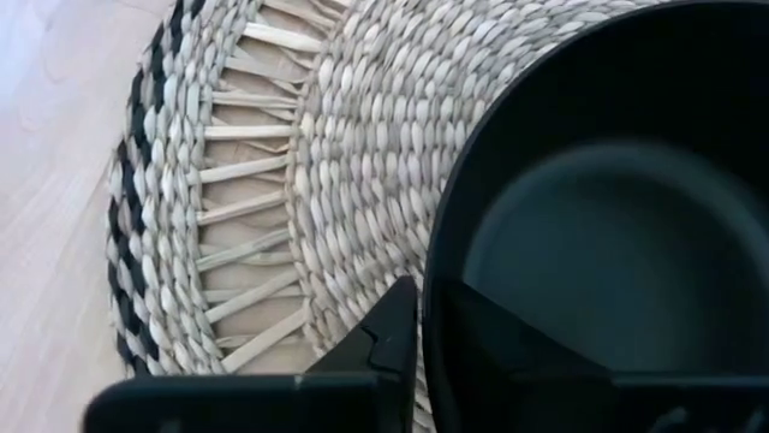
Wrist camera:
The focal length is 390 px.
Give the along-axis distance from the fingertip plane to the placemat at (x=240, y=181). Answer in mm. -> 47 millimeters or so.
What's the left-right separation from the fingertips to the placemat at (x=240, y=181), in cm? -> For the placemat at (x=240, y=181): 6.6 centimeters left.
